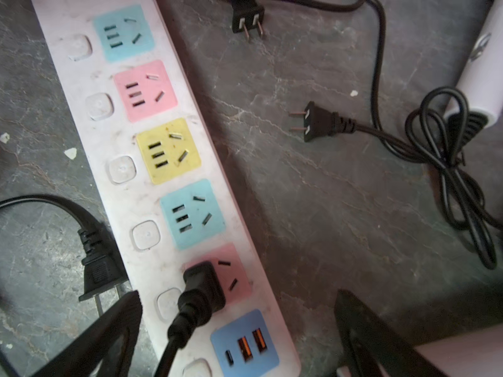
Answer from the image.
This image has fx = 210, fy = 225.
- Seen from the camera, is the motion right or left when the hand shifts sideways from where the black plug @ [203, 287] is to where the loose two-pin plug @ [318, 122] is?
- right
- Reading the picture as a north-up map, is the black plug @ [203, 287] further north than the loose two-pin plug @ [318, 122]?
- no
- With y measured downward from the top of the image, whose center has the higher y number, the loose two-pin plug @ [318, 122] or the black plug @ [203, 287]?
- the black plug
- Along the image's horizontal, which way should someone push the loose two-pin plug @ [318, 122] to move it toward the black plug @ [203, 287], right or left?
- left
